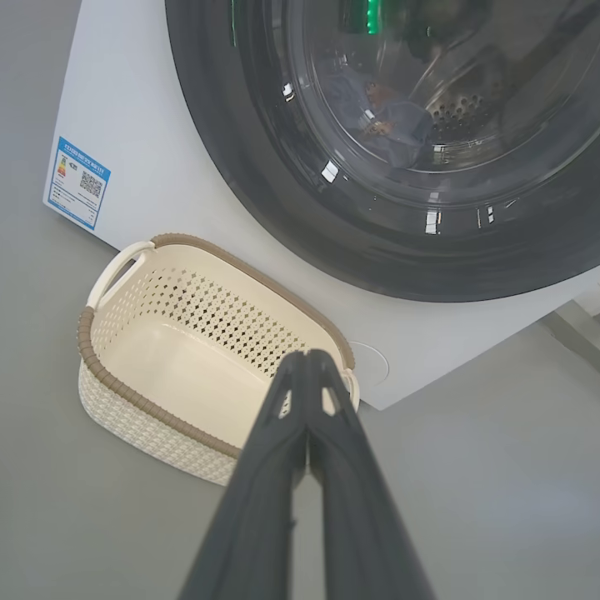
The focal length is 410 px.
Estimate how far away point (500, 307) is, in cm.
47.0
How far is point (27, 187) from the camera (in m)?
0.528
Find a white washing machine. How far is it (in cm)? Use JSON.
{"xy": [371, 102], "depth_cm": 38.2}
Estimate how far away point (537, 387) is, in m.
1.059
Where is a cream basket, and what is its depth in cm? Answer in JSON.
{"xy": [189, 330], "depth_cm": 54.5}
